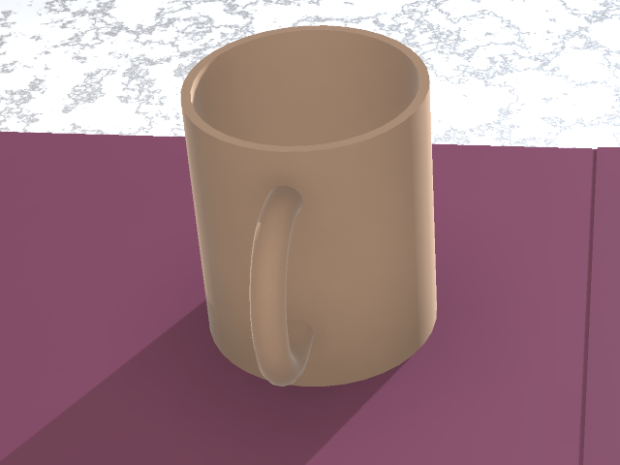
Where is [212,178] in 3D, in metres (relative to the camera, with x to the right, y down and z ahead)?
(-0.028, -0.016, 0.488)

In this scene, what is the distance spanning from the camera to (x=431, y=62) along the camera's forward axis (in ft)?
11.13

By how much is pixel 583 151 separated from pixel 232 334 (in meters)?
0.17

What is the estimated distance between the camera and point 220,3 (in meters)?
3.67

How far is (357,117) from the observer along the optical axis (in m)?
0.54

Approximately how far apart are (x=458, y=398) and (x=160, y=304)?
10.9cm

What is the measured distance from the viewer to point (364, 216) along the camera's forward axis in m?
0.48

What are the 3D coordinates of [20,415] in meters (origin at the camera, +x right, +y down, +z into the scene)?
(-0.088, 0.056, 0.515)

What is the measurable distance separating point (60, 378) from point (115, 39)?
3087mm

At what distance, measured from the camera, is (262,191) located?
0.48 metres

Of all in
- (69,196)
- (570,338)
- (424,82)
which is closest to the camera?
(424,82)

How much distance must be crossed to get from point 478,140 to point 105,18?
0.95 m

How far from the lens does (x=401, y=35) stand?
349.3cm

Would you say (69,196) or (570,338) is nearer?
(570,338)

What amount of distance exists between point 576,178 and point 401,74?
0.11 meters

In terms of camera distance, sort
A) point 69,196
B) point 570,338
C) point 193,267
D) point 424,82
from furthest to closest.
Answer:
point 69,196
point 193,267
point 570,338
point 424,82

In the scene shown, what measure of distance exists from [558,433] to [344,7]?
3167 mm

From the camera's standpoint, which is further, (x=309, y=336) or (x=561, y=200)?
(x=561, y=200)

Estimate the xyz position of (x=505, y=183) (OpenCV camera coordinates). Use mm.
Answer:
(69, -17, 601)

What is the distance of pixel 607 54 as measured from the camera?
11.055 feet

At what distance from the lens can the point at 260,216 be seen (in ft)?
1.52

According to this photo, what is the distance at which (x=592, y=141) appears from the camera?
311.0 cm

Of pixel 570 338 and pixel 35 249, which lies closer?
pixel 570 338
